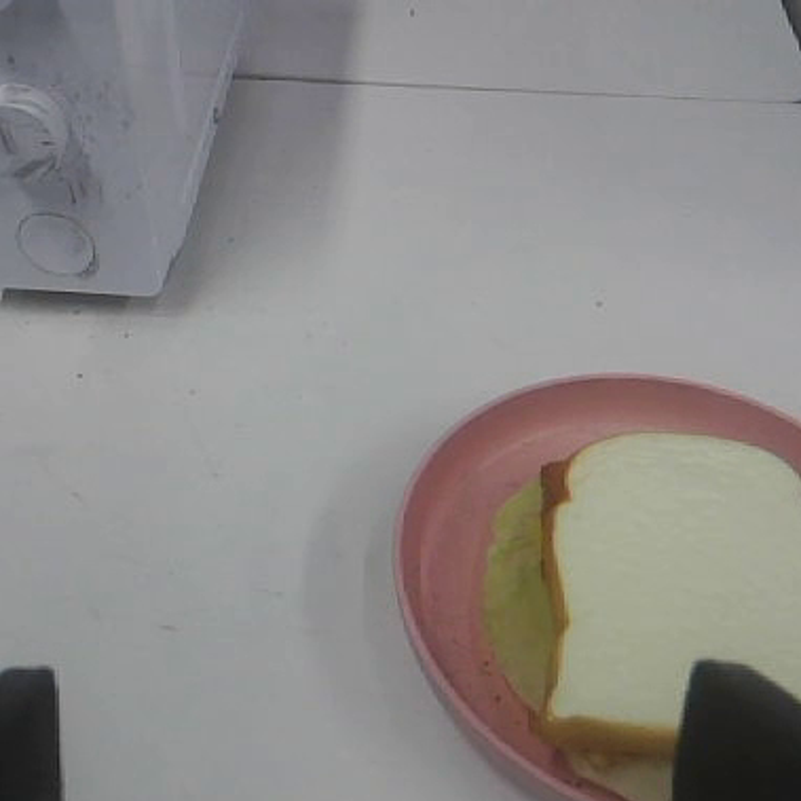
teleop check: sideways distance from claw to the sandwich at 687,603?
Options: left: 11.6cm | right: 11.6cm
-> right: 11.6cm
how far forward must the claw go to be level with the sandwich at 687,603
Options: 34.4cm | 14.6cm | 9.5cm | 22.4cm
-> 22.4cm
